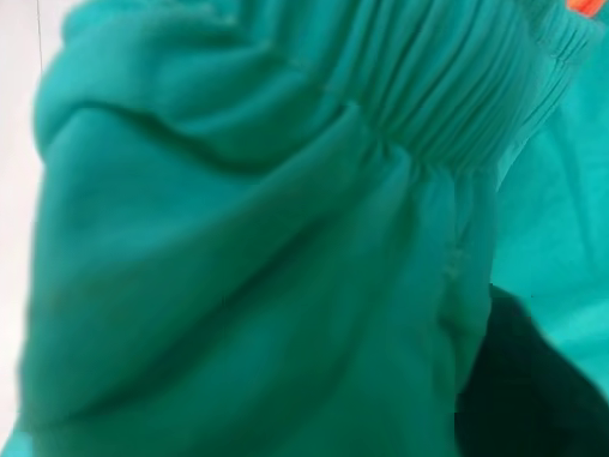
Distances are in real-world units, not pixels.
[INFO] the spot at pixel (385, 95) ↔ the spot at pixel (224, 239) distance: 3 centimetres
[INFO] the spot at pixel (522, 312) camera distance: 7 centimetres
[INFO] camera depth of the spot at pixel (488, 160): 8 centimetres
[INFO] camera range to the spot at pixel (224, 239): 7 centimetres
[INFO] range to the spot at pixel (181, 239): 6 centimetres
